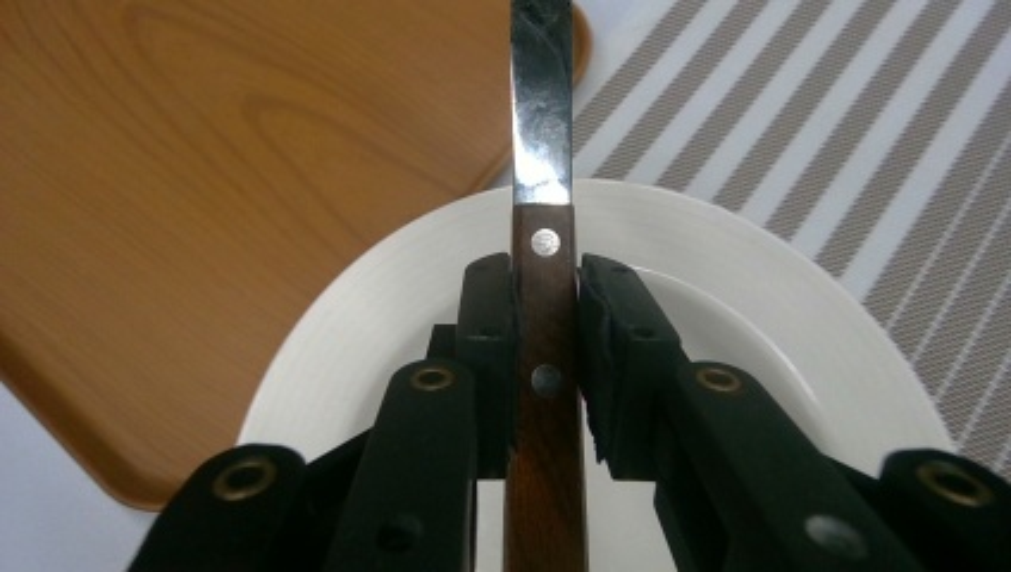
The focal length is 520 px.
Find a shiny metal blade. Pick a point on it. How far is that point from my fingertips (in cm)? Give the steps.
Where the fingertips would meet: pixel (545, 315), depth: about 11.2 cm
Shiny metal blade: pixel (551, 72), depth: about 10.2 cm
Ahead = object depth - fingertip depth = 10.2 - 11.2 = -1.0 cm
Right of the fingertips: about 0.1 cm
Down from the fingertips: about -4.9 cm
Total distance = sqrt(ahead^2 + right^2 + down^2) = sqrt((-1.0)^2 + 0.1^2 + (-4.9)^2) = 5.0 cm
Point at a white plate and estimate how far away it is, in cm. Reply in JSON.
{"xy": [764, 315], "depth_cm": 16.6}
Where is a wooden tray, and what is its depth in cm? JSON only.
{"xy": [237, 132], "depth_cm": 22.7}
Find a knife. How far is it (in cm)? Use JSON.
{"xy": [544, 496], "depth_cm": 8.7}
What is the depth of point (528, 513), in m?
0.087
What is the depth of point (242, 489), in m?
0.058
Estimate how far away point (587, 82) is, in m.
0.229
